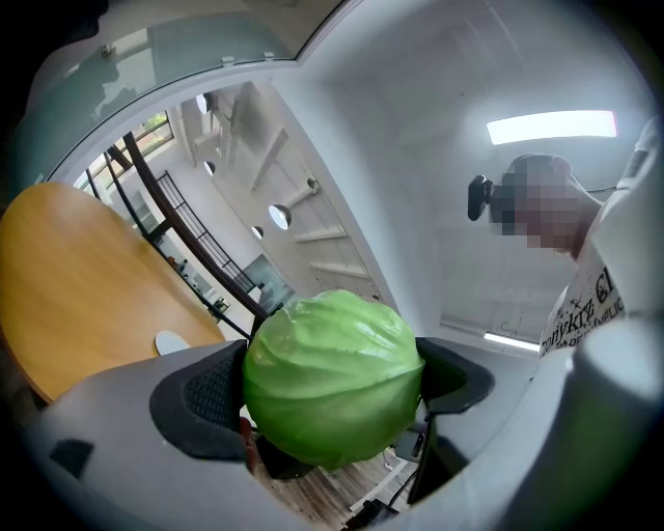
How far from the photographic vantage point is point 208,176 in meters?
4.950

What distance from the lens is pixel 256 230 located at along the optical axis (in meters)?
5.441

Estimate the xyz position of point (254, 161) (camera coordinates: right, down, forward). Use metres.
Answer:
(-2.643, -3.506, 4.428)

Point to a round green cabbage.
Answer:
(332,379)

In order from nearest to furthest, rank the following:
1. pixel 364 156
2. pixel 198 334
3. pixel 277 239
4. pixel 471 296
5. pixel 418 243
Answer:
1. pixel 198 334
2. pixel 364 156
3. pixel 418 243
4. pixel 471 296
5. pixel 277 239

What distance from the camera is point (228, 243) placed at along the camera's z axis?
594.5 cm

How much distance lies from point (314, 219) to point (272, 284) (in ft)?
13.295

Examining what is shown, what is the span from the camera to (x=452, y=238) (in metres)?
2.398

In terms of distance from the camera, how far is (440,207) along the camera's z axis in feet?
7.288

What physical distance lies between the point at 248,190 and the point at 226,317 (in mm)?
6905

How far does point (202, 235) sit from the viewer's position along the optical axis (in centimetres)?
522.5

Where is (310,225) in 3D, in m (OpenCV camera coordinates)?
(-0.820, -1.453, 5.716)

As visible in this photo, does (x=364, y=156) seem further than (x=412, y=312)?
No

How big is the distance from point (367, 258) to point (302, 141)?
1.441 metres

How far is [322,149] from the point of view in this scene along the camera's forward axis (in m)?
1.251

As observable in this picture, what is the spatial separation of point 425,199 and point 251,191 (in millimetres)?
6687

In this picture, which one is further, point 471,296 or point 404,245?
point 471,296

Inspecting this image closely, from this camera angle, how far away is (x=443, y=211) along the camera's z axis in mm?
2218
